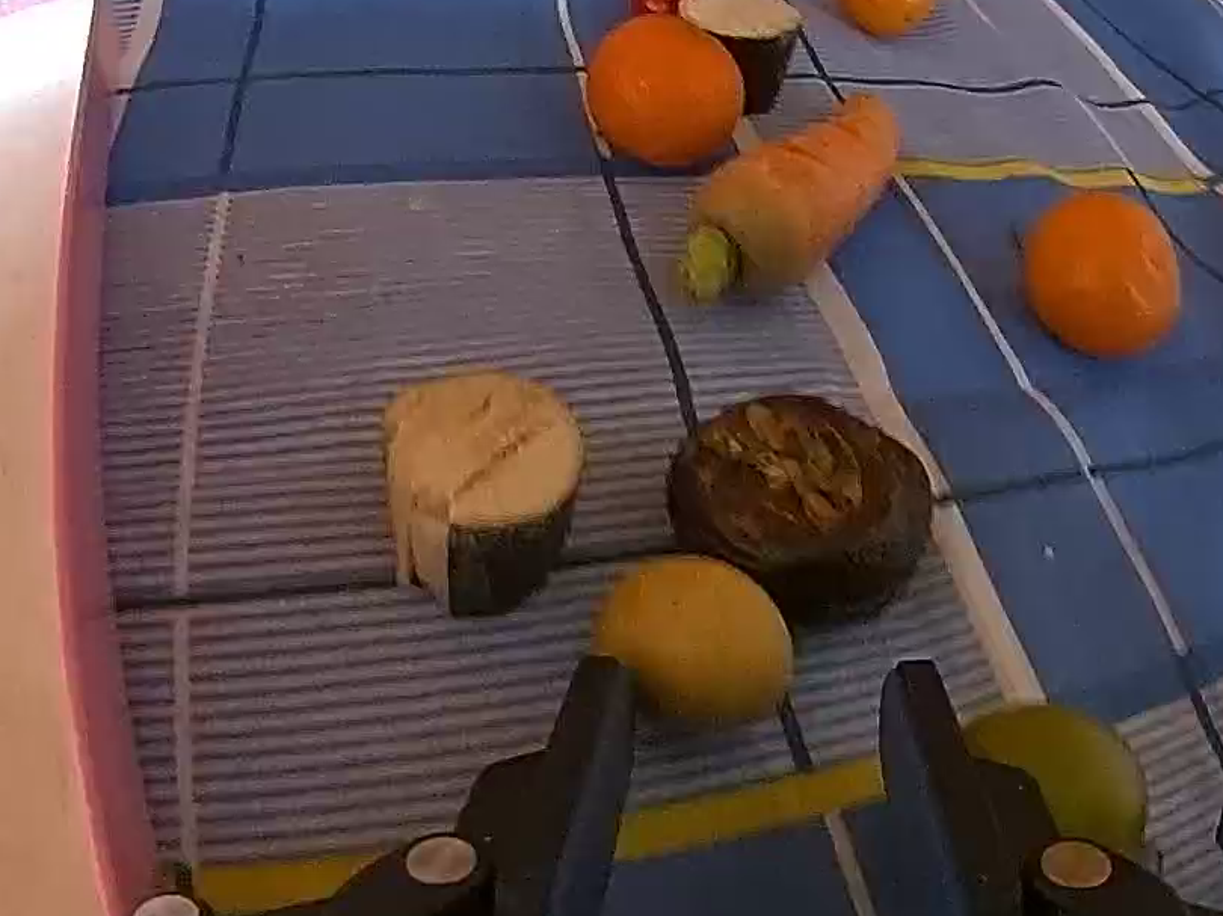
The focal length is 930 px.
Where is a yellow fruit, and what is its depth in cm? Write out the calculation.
Pixel: (704, 645)
Edge pixels: (628, 572), (770, 710)
Size in the image = sqrt((770 - 628)^2 + (710 - 572)^2) = 198 px
Physical size: about 2.8 cm
Depth = focal length * physical size / size in the image = 930 * 2.8 / 198 = 13.2 cm
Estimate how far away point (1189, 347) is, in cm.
21.8
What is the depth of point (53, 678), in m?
0.107
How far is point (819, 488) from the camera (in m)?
0.141
